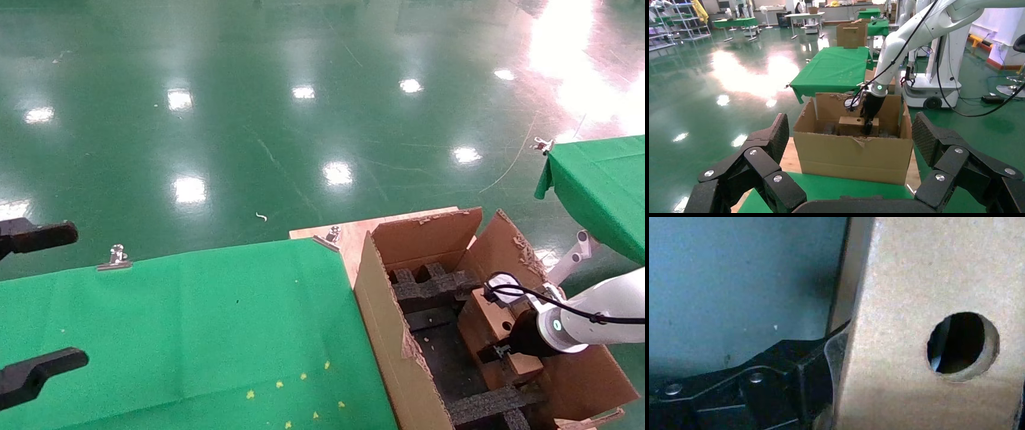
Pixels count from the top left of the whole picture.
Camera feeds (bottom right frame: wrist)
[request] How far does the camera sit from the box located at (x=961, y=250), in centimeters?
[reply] Around 10.6 cm.
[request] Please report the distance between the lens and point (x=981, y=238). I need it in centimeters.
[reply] Around 10.5 cm.
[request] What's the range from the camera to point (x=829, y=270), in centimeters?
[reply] Around 25.6 cm.
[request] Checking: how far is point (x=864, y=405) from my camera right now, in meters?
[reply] Around 0.115 m.
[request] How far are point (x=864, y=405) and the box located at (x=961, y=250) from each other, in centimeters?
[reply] Around 5.1 cm.
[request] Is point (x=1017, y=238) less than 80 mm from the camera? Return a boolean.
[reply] False
